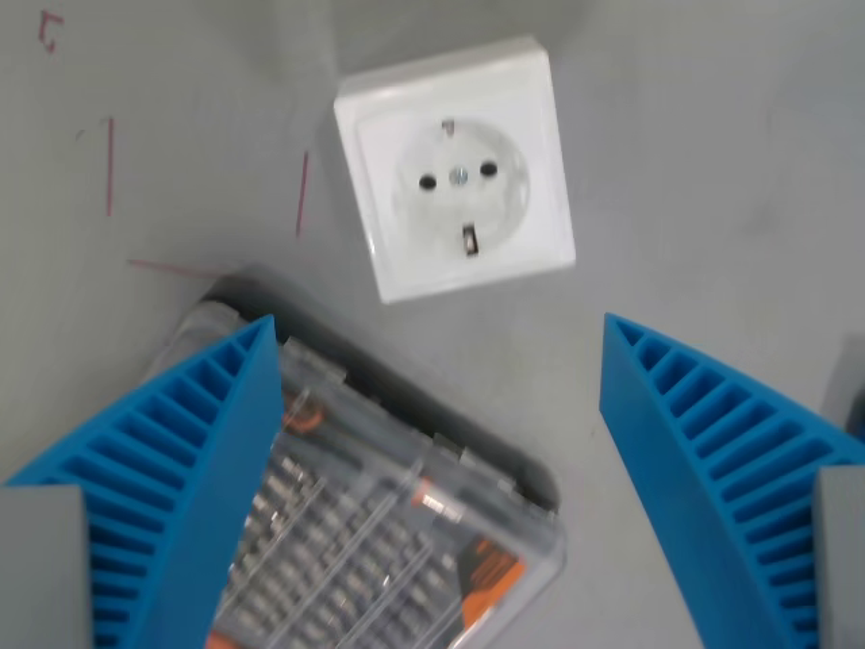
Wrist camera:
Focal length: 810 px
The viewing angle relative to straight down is 23 degrees.
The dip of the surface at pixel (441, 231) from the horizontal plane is 58 degrees.
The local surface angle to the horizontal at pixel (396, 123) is 2 degrees.
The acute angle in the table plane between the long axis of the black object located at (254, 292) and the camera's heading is 54 degrees.
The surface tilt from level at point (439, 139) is 45 degrees.
